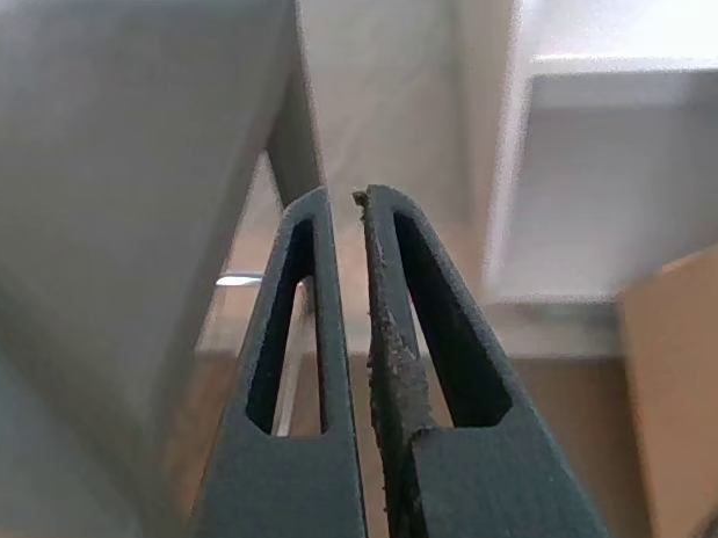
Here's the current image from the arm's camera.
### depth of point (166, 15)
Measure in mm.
about 503 mm

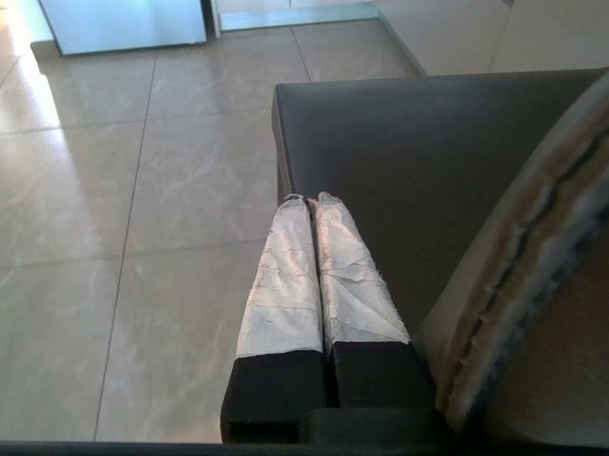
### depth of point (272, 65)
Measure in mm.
about 1534 mm

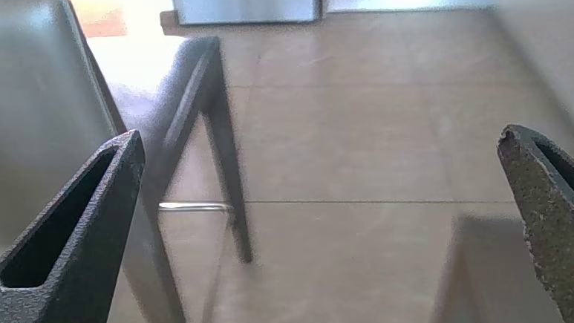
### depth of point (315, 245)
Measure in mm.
about 1128 mm

